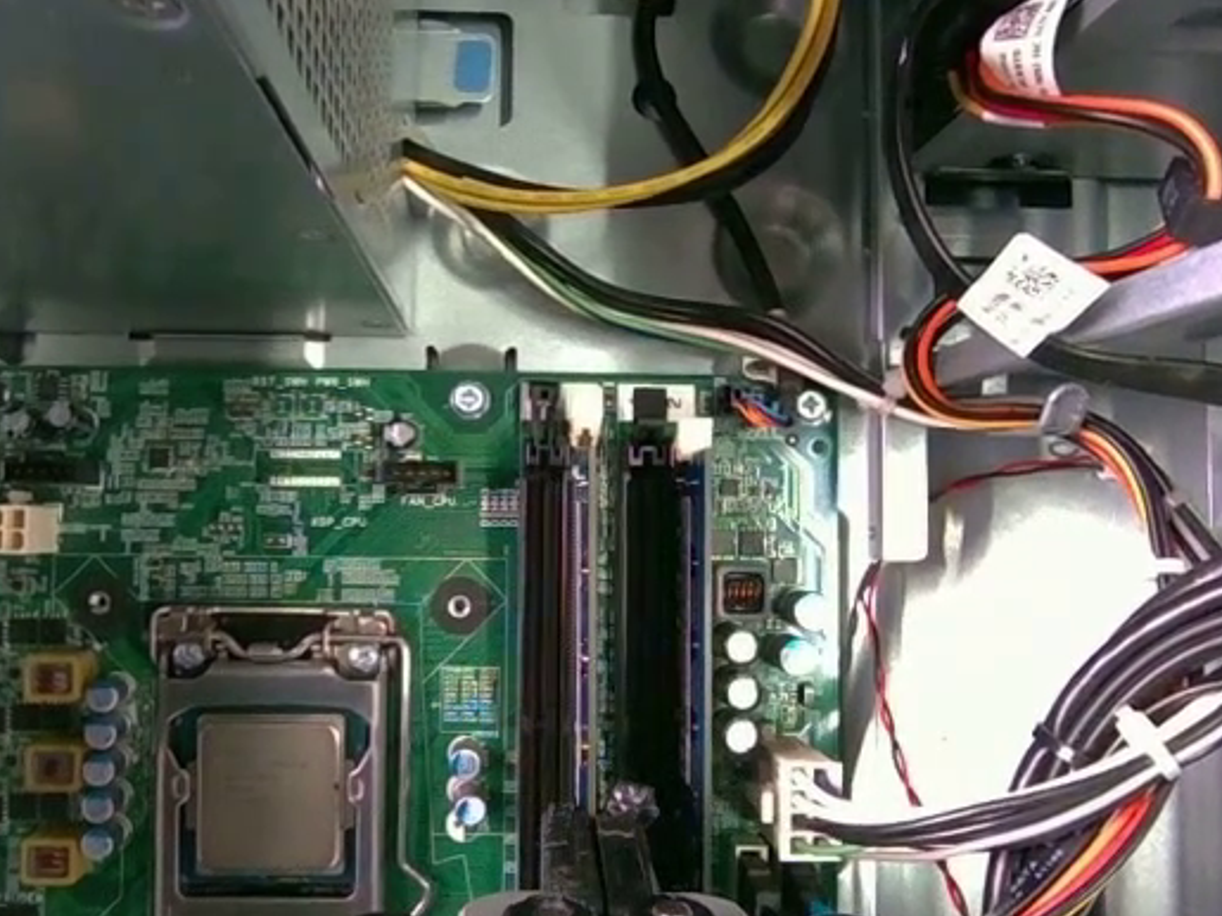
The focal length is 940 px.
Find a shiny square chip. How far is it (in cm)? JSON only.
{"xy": [266, 786], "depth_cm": 18.9}
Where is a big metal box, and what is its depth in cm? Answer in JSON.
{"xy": [67, 110], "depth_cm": 9.1}
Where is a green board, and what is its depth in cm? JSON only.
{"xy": [257, 492], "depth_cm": 19.7}
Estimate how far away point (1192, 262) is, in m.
0.112
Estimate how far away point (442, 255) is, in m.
0.210
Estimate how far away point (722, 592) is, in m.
0.192
